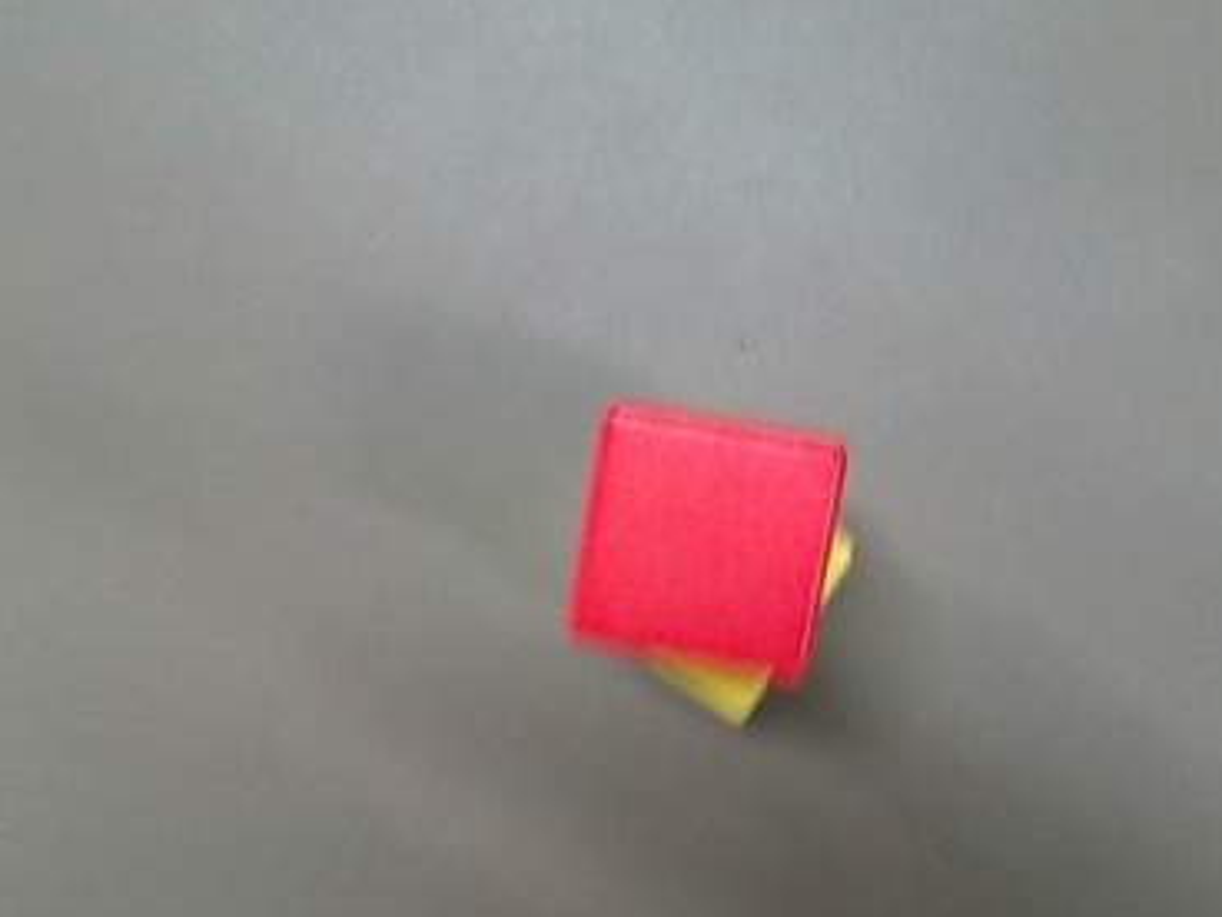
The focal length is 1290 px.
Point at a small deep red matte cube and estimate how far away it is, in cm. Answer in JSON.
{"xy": [708, 533], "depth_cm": 26.7}
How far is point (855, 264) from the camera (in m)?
0.349
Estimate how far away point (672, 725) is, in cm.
36.8
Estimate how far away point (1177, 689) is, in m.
0.346
